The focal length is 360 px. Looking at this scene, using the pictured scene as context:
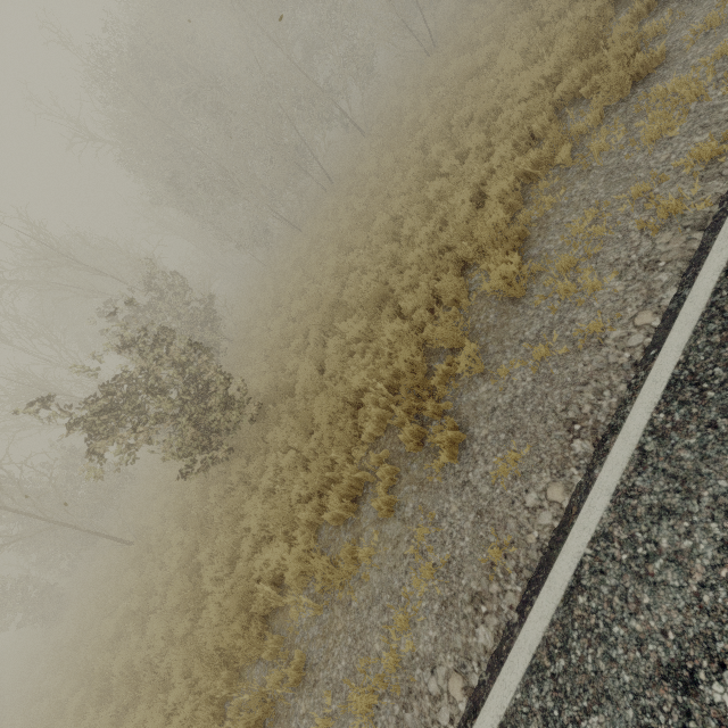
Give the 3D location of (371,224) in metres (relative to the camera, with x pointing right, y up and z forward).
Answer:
(0.24, 4.61, 12.04)

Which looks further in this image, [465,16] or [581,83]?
[465,16]

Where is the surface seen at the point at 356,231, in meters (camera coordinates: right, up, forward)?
(-0.25, 4.47, 12.27)

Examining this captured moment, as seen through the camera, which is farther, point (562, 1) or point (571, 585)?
point (562, 1)

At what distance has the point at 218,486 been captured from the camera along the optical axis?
33.2 ft

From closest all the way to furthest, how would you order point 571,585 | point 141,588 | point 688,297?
point 571,585
point 688,297
point 141,588

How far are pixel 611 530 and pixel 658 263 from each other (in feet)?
9.41

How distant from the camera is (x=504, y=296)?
531 cm

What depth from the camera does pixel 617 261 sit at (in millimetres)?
4340

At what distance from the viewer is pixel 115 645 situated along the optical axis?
1030 cm

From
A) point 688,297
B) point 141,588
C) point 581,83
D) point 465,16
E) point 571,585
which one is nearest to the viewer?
point 571,585

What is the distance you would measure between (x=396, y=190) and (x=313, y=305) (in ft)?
15.0

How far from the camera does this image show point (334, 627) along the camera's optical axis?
4805 mm

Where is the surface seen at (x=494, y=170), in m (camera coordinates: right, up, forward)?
(2.80, 4.17, 7.83)

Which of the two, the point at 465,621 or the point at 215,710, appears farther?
the point at 215,710

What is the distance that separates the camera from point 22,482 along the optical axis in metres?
17.8

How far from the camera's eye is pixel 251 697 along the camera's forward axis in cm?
488

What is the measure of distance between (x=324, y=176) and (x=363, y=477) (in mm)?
23389

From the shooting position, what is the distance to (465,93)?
11109 millimetres

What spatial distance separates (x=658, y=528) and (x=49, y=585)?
2536cm

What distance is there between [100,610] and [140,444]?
9306 millimetres

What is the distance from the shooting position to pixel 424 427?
17.8 ft

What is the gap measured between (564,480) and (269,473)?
20.2 ft
